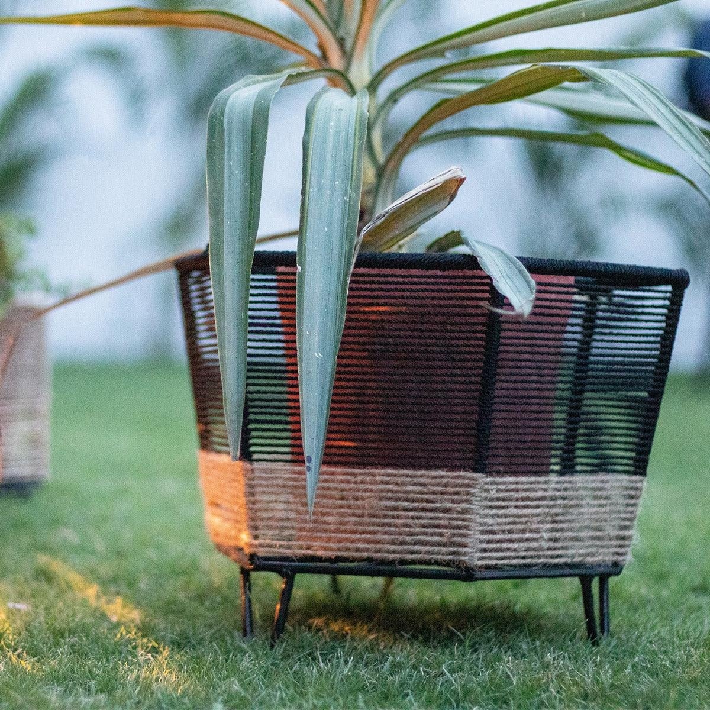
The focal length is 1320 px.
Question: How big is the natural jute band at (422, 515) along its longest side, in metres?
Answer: 0.39 metres.

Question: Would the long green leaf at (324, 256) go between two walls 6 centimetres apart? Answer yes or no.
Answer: Yes.

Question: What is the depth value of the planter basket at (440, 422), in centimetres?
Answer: 117 centimetres.

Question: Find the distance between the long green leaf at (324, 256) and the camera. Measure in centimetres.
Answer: 107 centimetres.

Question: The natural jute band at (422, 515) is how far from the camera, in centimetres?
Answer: 118 centimetres.

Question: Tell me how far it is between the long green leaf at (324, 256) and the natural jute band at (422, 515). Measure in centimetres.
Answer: 26 centimetres.

